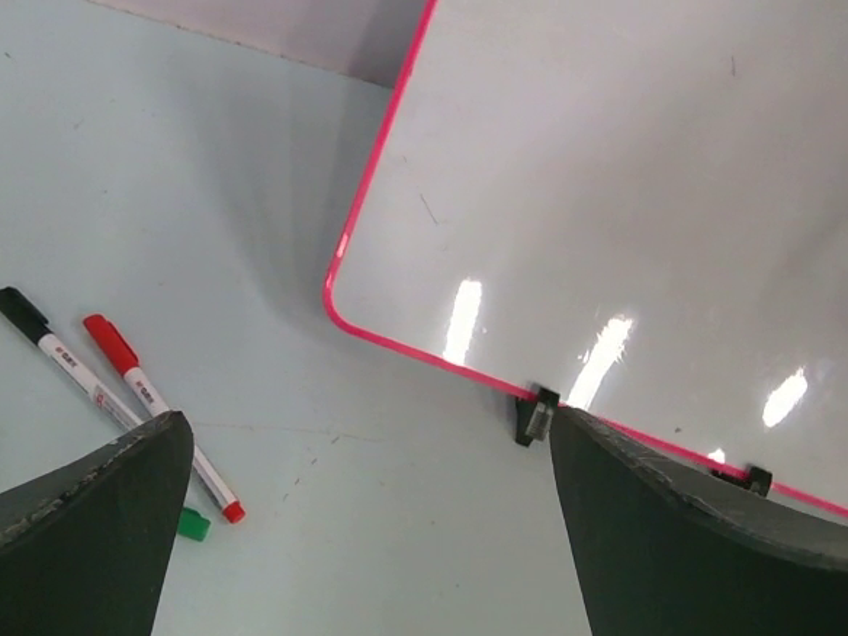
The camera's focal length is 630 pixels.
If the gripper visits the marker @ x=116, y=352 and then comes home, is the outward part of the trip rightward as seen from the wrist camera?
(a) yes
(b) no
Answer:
(b)
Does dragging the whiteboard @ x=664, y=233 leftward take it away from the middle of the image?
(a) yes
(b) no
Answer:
(b)
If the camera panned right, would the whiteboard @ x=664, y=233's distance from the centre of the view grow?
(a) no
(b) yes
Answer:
(a)
